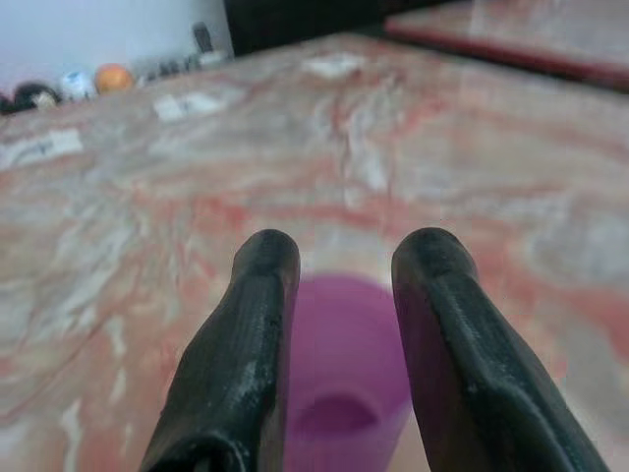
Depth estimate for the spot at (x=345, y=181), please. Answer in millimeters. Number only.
402
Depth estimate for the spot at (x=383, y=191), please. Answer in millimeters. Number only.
382
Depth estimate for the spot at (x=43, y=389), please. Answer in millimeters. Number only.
243
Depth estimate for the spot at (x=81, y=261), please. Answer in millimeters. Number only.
340
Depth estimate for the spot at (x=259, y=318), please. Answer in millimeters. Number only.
66
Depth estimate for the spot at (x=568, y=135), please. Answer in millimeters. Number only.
441
